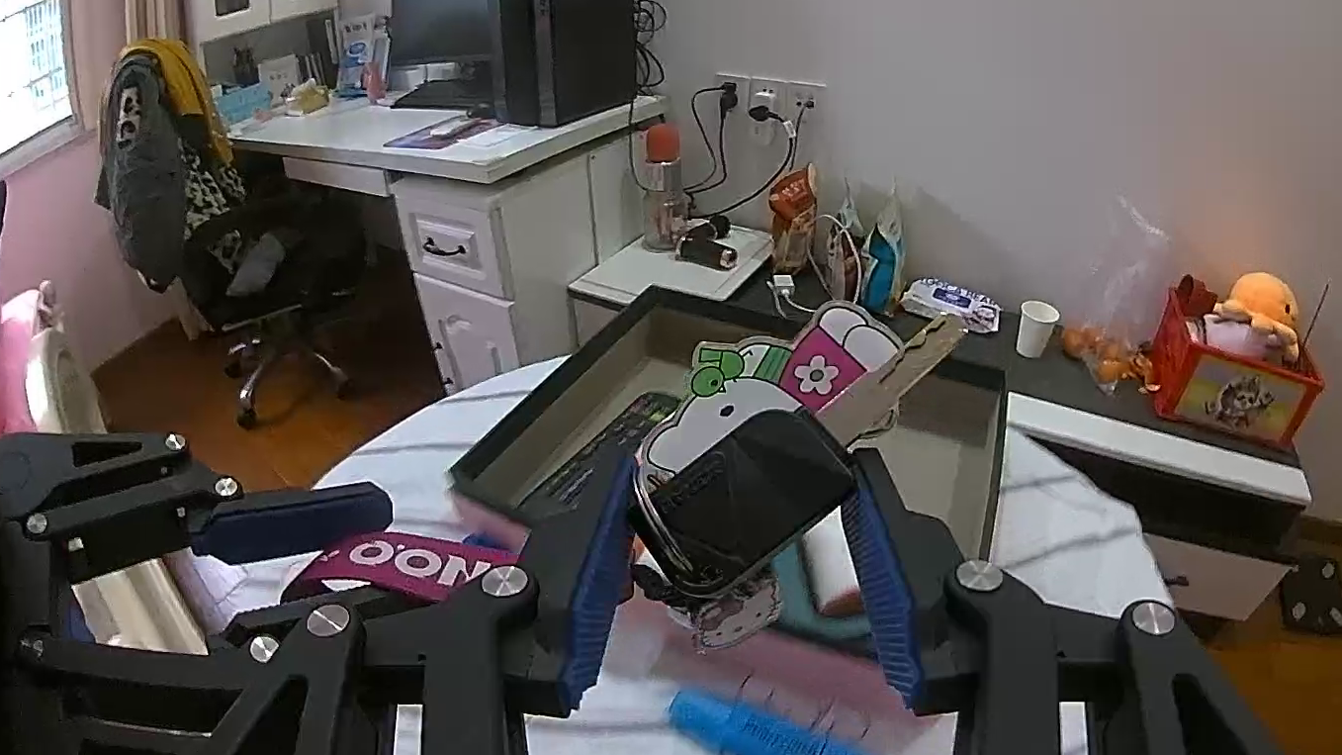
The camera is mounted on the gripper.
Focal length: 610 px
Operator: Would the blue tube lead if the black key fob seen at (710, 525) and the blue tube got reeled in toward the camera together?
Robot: no
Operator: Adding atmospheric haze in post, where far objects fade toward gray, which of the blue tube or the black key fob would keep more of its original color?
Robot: the black key fob
